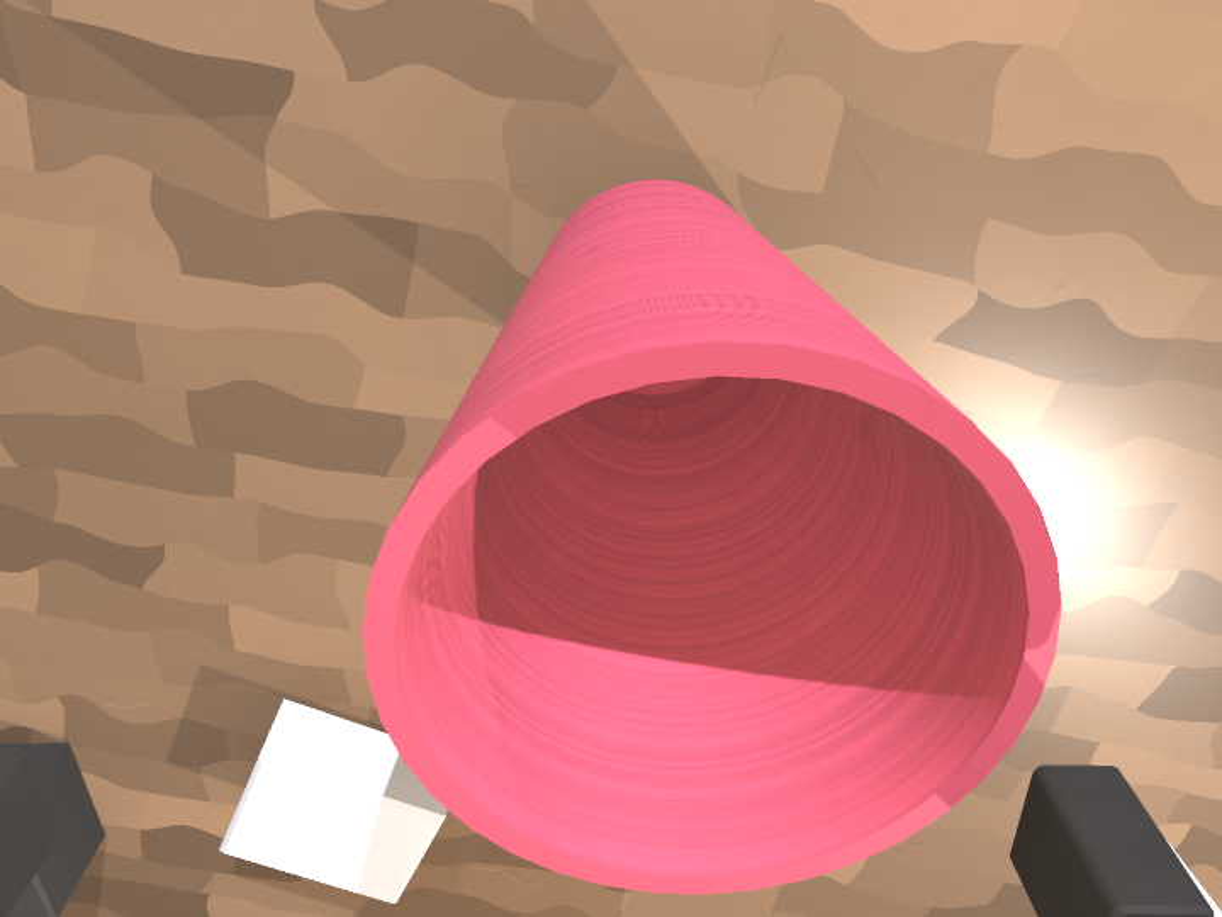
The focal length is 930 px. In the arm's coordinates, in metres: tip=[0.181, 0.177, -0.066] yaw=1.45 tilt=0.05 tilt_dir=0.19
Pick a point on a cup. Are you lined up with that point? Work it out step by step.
Cup: at (705, 573)
Where the gripper would land: (547, 634)
Offset right in the picture ≈ 0.024 m
Offset up in the picture ≈ -0.004 m
Picture right, in the arm's axes = (cos(yaw), sin(yaw)) = (cos(1.45), sin(1.45)) = (0.121, 0.993)
Picture up, in the arm's axes = (-sin(yaw), cos(yaw)) = (-0.993, 0.121)
Move = offset right × picture right + offset up × picture up = 0.024 × (0.121, 0.993) + (-0.004) × (-0.993, 0.121) = (0.007, 0.023) m
Target = tip + move = (0.181, 0.177) + (0.007, 0.023) = (0.188, 0.200) m
Distance to move = √(0.007² + 0.023²) = 0.024 m
Lined up (within 0.02 m)? 0.024 ≥ 0.02, so no
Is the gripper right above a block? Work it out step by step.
Block: at (333, 805)
Where the gripper would land: (547, 634)
Offset right in the picture ≈ -0.057 m
Offset up in the picture ≈ -0.103 m
Picture right, in the arm's axes = (cos(yaw), sin(yaw)) = (cos(1.45), sin(1.45)) = (0.121, 0.993)
Picture up, in the arm's axes = (-sin(yaw), cos(yaw)) = (-0.993, 0.121)
Move = offset right × picture right + offset up × picture up = -0.057 × (0.121, 0.993) + (-0.103) × (-0.993, 0.121) = (0.095, -0.069) m
Target = tip + move = (0.181, 0.177) + (0.095, -0.069) = (0.276, 0.108) m
Distance to move = √(0.095² + (-0.069)²) = 0.117 m
Lined up (within 0.02 m)? 0.117 ≥ 0.02, so no
